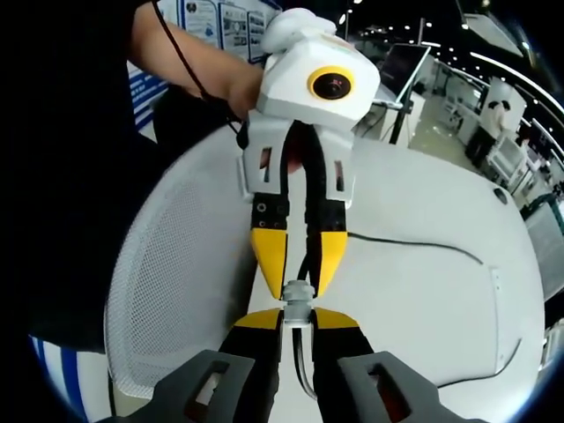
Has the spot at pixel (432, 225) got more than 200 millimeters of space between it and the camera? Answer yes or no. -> Yes.
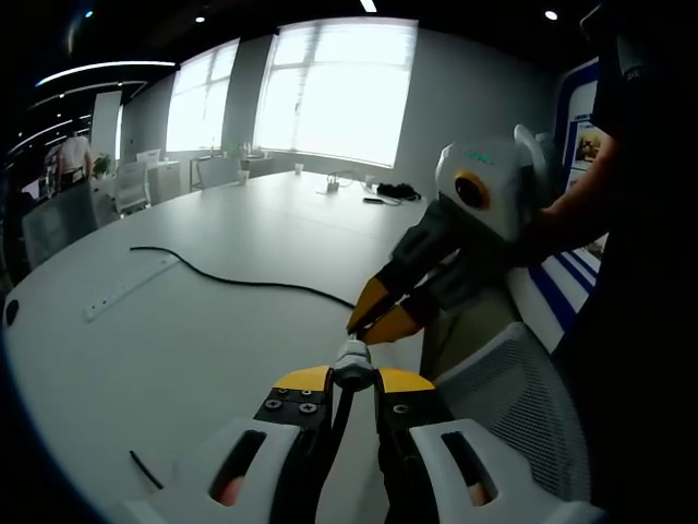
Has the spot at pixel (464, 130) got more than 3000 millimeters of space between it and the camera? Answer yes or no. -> No.
